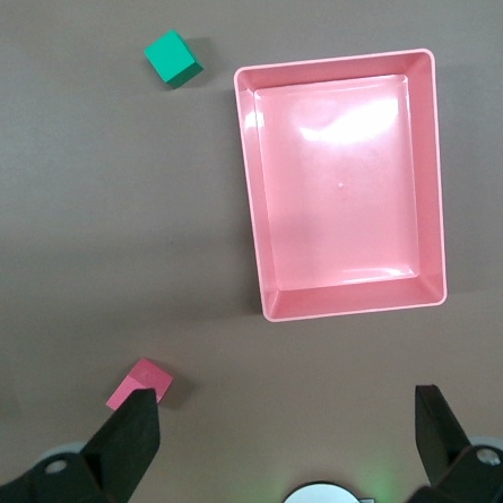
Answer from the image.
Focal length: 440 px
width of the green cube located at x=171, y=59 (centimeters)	5.3
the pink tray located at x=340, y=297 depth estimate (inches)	24.6
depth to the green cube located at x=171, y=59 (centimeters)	56.2
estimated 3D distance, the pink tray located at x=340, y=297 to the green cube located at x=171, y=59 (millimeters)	392
